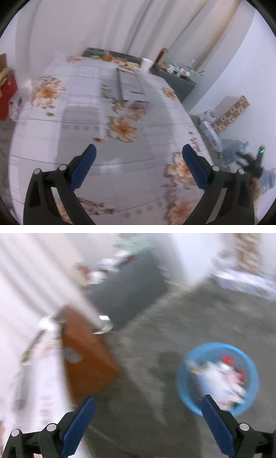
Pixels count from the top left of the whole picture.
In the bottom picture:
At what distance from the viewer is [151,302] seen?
1109 mm

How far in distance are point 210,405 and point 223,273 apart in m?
1.156

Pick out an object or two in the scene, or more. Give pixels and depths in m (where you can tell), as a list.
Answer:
- grey concrete floor (272, 383)
- blue basin (252, 369): 0.358 m
- orange-brown box (89, 355): 0.682 m

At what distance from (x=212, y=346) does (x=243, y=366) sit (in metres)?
0.139

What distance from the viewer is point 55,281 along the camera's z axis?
818 mm

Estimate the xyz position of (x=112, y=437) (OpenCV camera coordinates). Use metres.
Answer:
(-0.140, 0.471, 0.627)

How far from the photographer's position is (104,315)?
3.263 ft

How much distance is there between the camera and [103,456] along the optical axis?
1.897 ft

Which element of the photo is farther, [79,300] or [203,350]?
[79,300]

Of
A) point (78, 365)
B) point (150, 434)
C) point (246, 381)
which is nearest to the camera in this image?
point (246, 381)

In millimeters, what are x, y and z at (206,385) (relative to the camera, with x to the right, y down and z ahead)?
(211, 121, 400)

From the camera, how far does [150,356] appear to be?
32.68 inches

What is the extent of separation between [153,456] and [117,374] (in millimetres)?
503

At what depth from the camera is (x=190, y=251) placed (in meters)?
0.883

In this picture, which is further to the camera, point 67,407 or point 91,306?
point 91,306

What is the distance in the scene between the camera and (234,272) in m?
0.829

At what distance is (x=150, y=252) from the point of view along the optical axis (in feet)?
2.846

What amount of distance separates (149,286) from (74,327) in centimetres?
63.7
